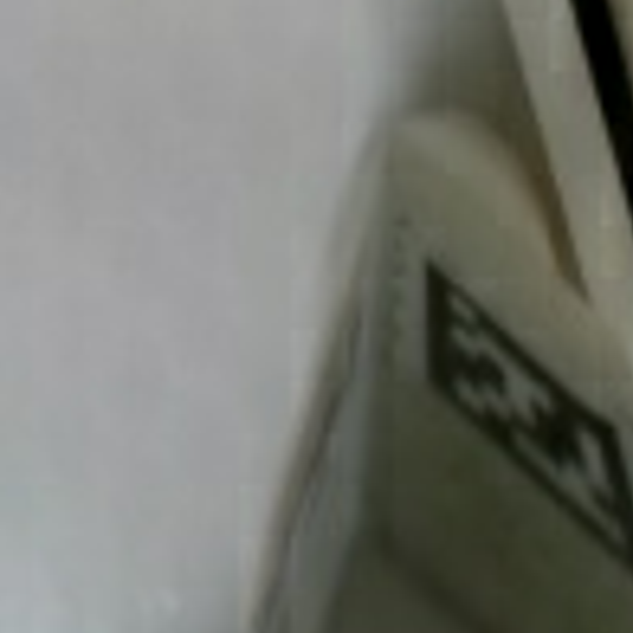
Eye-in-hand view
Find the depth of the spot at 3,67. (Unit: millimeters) 142mm
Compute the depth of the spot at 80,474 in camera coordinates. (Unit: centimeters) 14.9cm
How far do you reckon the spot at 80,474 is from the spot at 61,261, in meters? 0.017m
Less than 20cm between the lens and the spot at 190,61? yes
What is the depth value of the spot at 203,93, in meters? 0.139m
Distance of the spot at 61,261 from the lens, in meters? 0.145m
